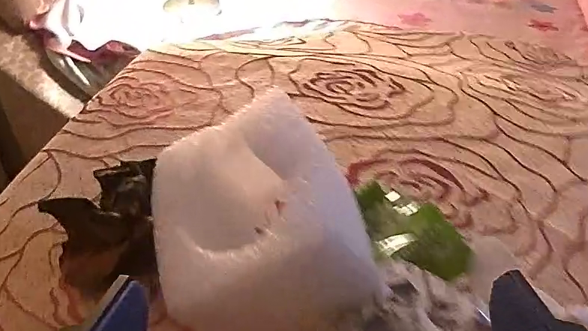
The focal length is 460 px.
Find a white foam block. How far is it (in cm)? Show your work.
Pixel: (256, 235)
Edge pixels: (157, 263), (349, 186)
Size in the image = sqrt((349 - 157)^2 + (263 - 186)^2) = 207 px
True size ≈ 6.5 cm
Depth = focal length * true size / size in the image = 460 * 6.5 / 207 = 14.4 cm
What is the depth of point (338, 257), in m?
0.132
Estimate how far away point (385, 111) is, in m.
0.273
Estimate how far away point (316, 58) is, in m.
0.326
